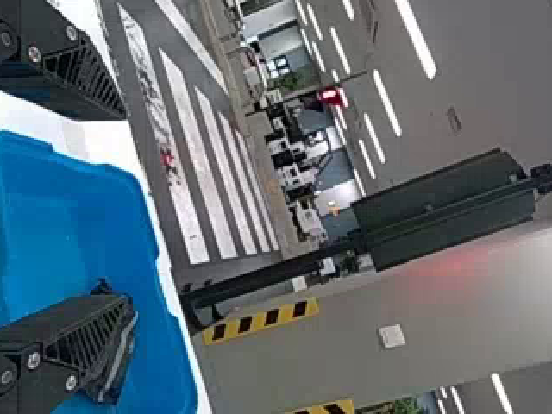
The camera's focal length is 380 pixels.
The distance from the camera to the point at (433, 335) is 2.3 metres.
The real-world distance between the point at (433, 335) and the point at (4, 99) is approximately 2.4 metres.
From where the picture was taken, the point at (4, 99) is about 0.4 metres away.
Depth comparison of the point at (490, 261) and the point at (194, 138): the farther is the point at (194, 138).
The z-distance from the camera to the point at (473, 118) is 3.9 metres.
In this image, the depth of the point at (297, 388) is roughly 2.4 metres.
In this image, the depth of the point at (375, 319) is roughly 2.3 metres.
